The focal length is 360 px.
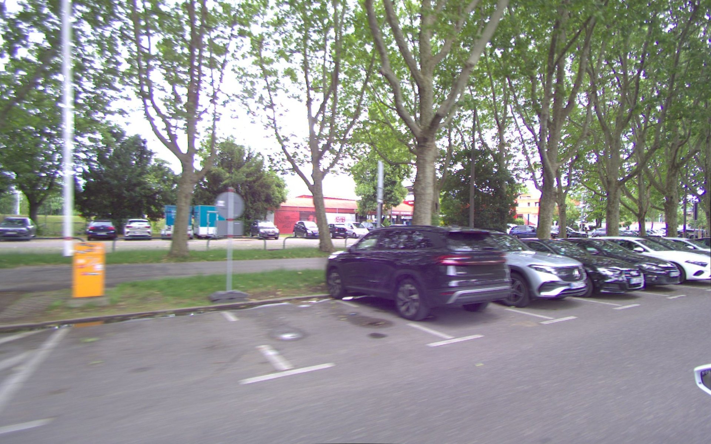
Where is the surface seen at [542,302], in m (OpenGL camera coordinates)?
(3.92, -1.59, -7.74)

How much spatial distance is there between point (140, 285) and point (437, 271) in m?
7.67

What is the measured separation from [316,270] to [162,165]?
25.4 meters

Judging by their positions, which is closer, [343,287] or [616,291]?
[343,287]

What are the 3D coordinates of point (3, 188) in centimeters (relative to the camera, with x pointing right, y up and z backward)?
(-2757, 267, -2833)

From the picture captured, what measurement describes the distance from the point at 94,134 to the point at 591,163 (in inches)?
1998

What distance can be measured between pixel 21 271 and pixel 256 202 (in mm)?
25879

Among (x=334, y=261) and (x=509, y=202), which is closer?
(x=334, y=261)

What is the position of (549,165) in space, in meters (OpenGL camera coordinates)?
(8.57, 2.56, -16.34)

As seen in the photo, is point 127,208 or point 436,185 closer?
point 436,185

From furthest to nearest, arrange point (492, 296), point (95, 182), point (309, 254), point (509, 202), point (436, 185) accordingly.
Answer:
point (95, 182) → point (509, 202) → point (436, 185) → point (309, 254) → point (492, 296)

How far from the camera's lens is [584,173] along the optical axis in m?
37.4

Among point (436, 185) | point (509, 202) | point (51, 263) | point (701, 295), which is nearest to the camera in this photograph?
point (701, 295)

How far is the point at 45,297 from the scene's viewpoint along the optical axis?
788 centimetres

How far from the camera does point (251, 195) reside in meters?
36.8

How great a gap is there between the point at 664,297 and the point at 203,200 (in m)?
33.6

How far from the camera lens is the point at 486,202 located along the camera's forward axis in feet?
80.9

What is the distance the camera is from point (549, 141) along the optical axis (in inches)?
640

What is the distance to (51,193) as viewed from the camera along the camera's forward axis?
29567 mm

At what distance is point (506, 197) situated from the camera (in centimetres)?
2542

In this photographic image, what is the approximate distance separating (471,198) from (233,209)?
18825mm

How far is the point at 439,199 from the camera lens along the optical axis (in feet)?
87.8

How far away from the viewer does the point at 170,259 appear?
14173 mm
